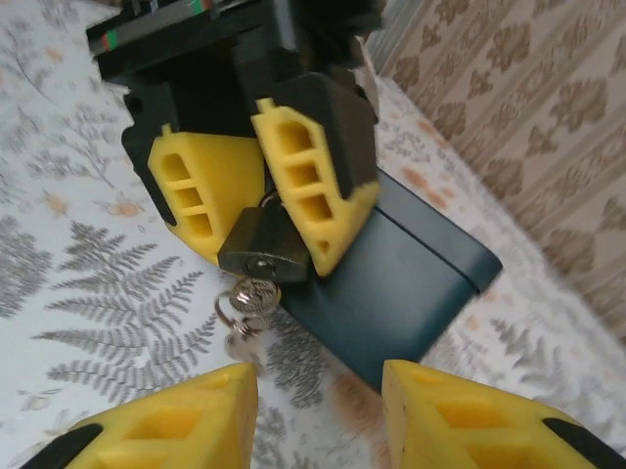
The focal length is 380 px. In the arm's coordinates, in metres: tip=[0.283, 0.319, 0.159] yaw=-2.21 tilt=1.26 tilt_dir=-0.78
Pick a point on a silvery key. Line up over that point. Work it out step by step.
Silvery key: pixel (252, 293)
Spot straight below the gripper: below the image
Gap right in the image ≈ -0.014 m
Gap up in the image ≈ 0.041 m
Image right, in the arm's axes = (cos(yaw), sin(yaw)) = (cos(-2.21), sin(-2.21)) = (-0.597, -0.803)
Image up, in the arm's axes = (-sin(yaw), cos(yaw)) = (0.803, -0.597)
Move = gap right × image right + gap up × image up = -0.014 × (-0.597, -0.803) + 0.041 × (0.803, -0.597) = (0.041, -0.013) m
Target = tip + move = (0.283, 0.319) + (0.041, -0.013) = (0.324, 0.306) m
Distance to move = √(0.041² + (-0.013)²) = 0.043 m
Already lined up (within 0.02 m)? 0.043 ≥ 0.02, so no
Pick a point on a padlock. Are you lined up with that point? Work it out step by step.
Padlock: pixel (264, 249)
Spot straight below the gripper: below the image
Gap right in the image ≈ -0.015 m
Gap up in the image ≈ 0.047 m
Image right, in the arm's axes = (cos(yaw), sin(yaw)) = (cos(-2.21), sin(-2.21)) = (-0.597, -0.803)
Image up, in the arm's axes = (-sin(yaw), cos(yaw)) = (0.803, -0.597)
Move = gap right × image right + gap up × image up = -0.015 × (-0.597, -0.803) + 0.047 × (0.803, -0.597) = (0.047, -0.016) m
Target = tip + move = (0.283, 0.319) + (0.047, -0.016) = (0.330, 0.303) m
Distance to move = √(0.047² + (-0.016)²) = 0.050 m
Lined up (within 0.02 m)? 0.050 ≥ 0.02, so no
